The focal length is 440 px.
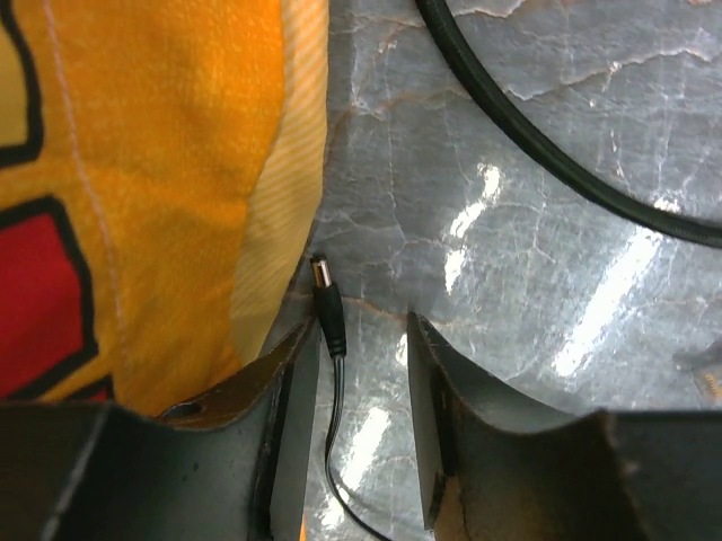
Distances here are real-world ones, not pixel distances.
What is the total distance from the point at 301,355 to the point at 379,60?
0.267 ft

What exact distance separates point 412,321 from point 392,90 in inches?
2.70

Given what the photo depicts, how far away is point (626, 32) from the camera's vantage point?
117 mm

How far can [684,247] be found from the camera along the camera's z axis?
140 mm

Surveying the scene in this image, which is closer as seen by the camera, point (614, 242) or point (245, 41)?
point (245, 41)

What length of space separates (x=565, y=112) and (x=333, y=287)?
86 mm

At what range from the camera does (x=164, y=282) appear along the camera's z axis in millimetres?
77

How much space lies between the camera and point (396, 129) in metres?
0.127

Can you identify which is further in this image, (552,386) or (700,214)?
(552,386)

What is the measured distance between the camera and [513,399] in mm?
80

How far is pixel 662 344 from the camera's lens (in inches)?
6.10

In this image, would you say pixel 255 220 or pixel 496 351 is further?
pixel 496 351

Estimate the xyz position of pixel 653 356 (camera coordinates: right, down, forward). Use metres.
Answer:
(0.102, 0.030, 0.157)

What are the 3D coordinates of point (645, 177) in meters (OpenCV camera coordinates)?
(0.084, -0.028, 0.132)

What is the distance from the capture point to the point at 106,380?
2.62 inches

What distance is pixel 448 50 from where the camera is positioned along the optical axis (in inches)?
4.58

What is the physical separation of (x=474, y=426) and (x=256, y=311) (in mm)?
82

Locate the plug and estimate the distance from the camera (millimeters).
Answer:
(327, 299), 144 millimeters
